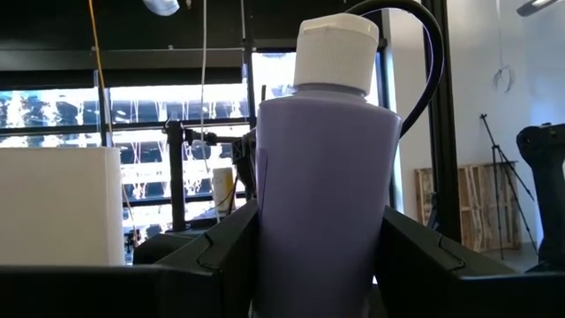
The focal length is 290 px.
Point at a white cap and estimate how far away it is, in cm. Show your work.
Position in the image: (338, 36)
Opposite edges: (296, 46), (374, 56)
Span in the image = √((374 - 296)² + (56 - 46)²) = 79 px
Real span ≈ 2.3 cm
Distance = focal length × real span / span in the image = 290 × 2.3 / 79 = 8.4 cm
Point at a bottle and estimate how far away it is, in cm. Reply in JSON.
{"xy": [328, 135], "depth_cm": 7.5}
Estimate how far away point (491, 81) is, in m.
3.037
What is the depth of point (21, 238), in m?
0.346
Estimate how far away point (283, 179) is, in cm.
8.0
